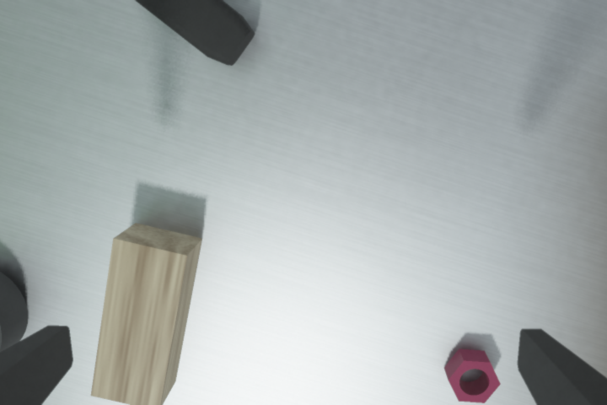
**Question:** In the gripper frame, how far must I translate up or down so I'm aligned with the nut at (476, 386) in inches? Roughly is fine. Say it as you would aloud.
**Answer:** two inches down

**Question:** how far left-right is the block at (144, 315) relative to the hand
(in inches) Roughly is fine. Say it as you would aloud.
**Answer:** two inches to the left

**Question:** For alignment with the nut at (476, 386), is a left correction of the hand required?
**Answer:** no

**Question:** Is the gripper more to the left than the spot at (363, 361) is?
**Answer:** yes

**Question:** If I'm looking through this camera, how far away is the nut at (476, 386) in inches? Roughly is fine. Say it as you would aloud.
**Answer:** seven inches

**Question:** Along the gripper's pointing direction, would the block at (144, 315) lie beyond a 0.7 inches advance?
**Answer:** yes

